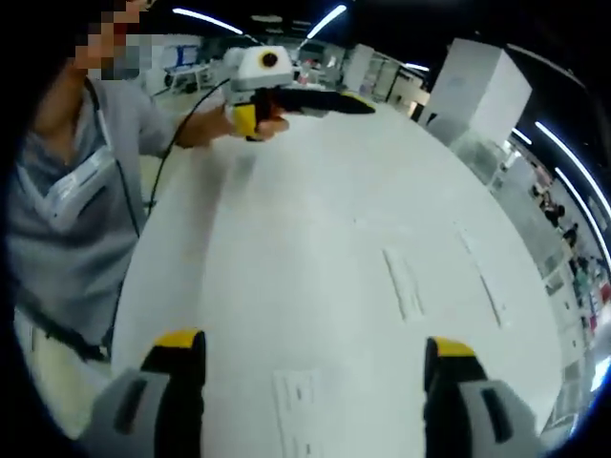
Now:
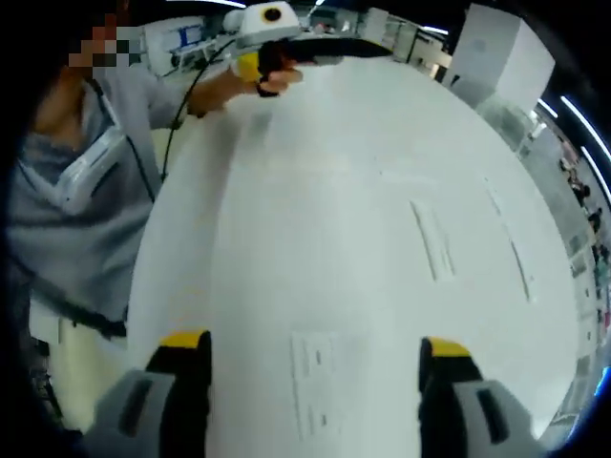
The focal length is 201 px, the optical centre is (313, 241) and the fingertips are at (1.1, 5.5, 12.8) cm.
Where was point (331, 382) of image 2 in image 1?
[312, 415]
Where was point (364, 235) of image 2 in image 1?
[339, 283]
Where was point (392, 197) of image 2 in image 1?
[366, 247]
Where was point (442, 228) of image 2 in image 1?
[412, 274]
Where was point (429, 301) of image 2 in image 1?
[400, 340]
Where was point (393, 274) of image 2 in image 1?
[366, 318]
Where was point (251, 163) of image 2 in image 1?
[236, 206]
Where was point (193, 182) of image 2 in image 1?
[179, 216]
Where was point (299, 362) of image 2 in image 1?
[281, 398]
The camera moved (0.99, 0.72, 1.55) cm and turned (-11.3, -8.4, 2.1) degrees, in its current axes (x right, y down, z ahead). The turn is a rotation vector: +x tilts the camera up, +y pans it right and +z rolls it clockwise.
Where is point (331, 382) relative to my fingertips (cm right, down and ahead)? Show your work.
In image 1: (312, 415)
Lens distortion: too large to triangulate
Estimated depth ≈ 13.5 cm
Right of the camera ≈ 1.5 cm
Down from the camera ≈ 11.6 cm
Offset = (right, down, depth) − fingertips = (1.5, 11.6, 13.5) − (1.1, 5.5, 12.8) = (0.4, 6.1, 0.7) cm
Between the fingers? no
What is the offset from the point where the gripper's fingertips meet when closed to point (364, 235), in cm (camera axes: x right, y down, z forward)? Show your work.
In image 1: (339, 283)
Lens distortion: small
Corrected for the turn = (339, 283) rotated by (11.3, 8.4, -2.1) degrees = (370, 242)
Shift in y = 242 − 235 = 7 px, too small to triangulate
Estimated depth ≈ 19.8 cm
Right of the camera = (x − centre x) × depth ÷ focal length = (364 − 313) × 19.8 ÷ 201 = 5.0 cm
Down from the camera = (y − centre y) × depth ÷ focal length = (235 − 241) × 19.8 ÷ 201 = -0.6 cm
Offset = (right, down, depth) − fingertips = (5.0, -0.6, 19.8) − (1.1, 5.5, 12.8) = (3.9, -6.1, 7.0) cm
Between the fingers? no
